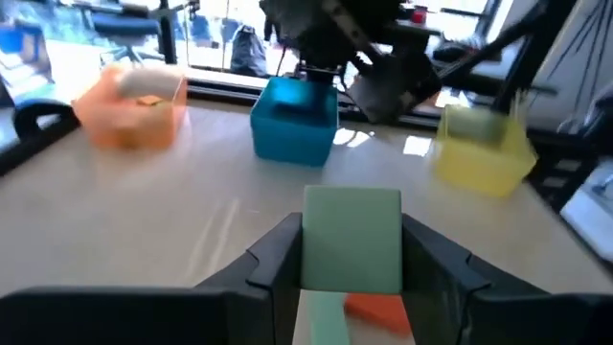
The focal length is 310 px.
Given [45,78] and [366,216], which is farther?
[45,78]

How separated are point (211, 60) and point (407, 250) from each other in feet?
10.150

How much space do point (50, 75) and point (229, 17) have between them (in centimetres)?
151.5

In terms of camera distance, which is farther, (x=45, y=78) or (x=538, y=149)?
(x=45, y=78)

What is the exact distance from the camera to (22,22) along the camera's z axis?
221.2 centimetres

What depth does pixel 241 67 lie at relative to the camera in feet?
8.799

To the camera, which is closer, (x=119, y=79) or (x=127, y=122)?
(x=127, y=122)

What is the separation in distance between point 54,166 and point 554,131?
866mm

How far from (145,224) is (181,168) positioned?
0.109m

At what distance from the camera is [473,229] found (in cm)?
39.0

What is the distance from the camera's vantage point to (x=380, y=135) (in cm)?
57.1

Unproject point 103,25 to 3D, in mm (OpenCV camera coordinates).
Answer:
(-1753, -1287, 2623)

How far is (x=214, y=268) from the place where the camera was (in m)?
0.297

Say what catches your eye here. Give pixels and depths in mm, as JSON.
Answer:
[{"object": "pale-green block", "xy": [351, 251], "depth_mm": 84}]

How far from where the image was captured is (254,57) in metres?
2.725

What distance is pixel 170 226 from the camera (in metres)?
0.334

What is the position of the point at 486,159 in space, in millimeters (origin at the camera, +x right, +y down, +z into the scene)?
(249, -23, 435)

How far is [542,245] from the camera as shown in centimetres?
38.1
